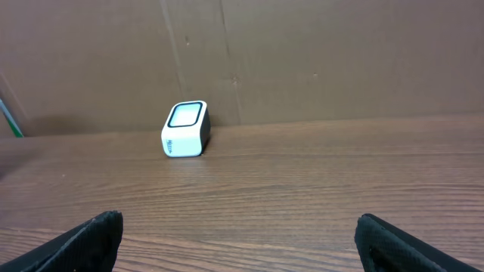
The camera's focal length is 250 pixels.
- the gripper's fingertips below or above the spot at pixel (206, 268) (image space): above
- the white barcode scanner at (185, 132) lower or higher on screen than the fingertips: higher
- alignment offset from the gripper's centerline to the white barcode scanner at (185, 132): left by 4.6 inches, then down by 5.4 inches
